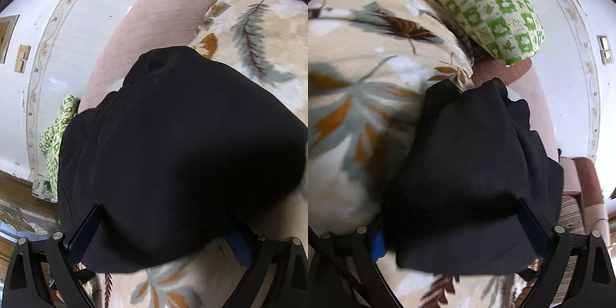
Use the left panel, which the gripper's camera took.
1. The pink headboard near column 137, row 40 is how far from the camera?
30.2cm
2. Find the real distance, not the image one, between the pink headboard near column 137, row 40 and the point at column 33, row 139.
95.6cm
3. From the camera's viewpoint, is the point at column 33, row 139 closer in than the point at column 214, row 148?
nope
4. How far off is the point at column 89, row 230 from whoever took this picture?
8.7cm
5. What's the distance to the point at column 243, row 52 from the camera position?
11.6cm
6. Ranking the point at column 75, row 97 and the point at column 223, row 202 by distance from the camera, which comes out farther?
the point at column 75, row 97
